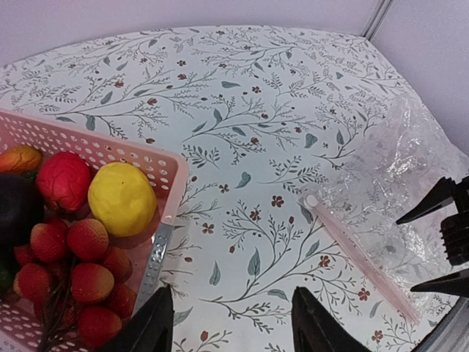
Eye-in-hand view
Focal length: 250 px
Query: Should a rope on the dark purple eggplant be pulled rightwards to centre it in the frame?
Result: Yes.
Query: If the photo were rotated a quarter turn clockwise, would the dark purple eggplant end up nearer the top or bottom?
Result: Top.
